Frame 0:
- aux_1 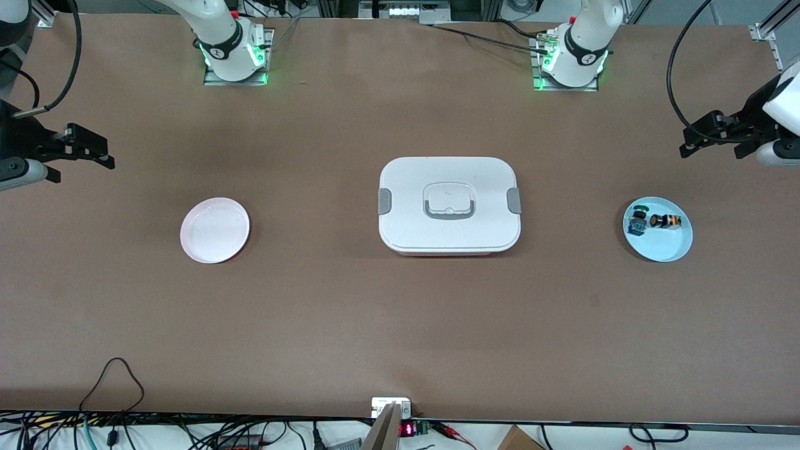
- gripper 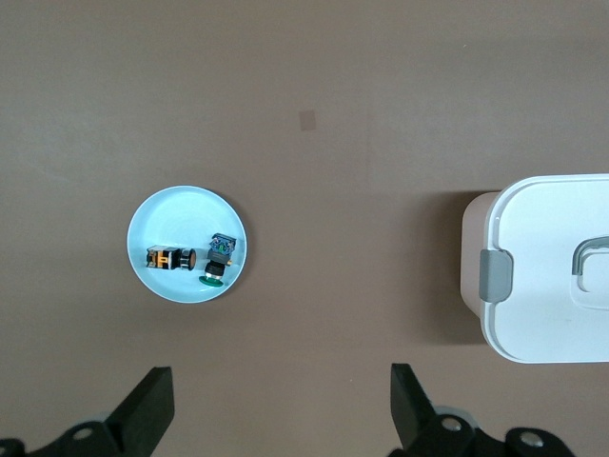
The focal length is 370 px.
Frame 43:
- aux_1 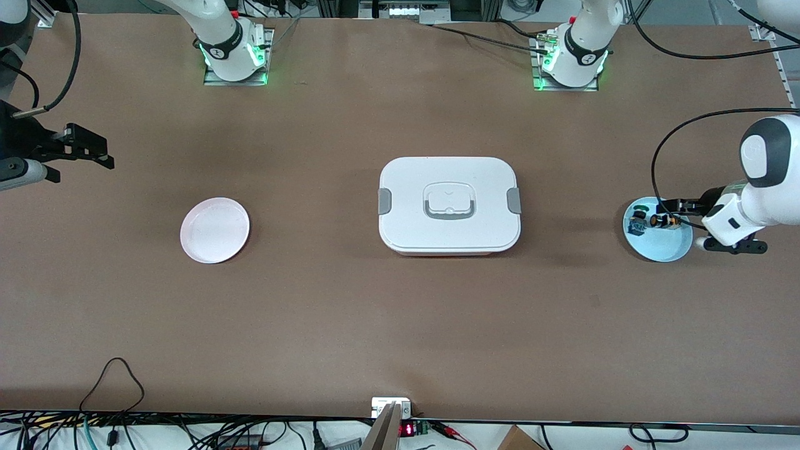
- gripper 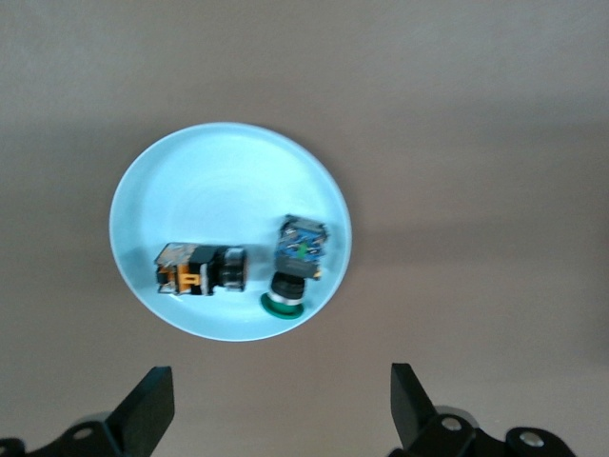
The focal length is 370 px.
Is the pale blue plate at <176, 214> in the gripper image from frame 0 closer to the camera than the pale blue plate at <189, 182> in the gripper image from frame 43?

no

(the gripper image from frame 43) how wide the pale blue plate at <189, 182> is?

18.6 centimetres

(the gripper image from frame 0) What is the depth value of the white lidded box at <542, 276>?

44.2 centimetres

